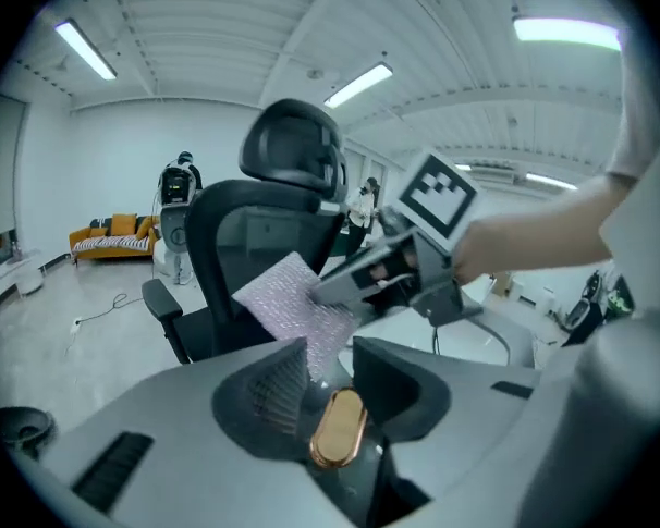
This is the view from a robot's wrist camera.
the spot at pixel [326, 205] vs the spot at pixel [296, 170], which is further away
spot at pixel [326, 205]
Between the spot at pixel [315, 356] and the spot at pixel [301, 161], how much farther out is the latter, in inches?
5.5
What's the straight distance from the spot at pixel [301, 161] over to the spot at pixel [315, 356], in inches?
13.5
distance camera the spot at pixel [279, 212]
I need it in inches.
11.0
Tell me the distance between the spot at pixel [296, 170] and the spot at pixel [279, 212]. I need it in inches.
3.4
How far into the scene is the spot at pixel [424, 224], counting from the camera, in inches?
4.5
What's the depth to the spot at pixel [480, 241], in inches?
4.7
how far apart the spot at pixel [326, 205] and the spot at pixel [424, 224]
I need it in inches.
10.1
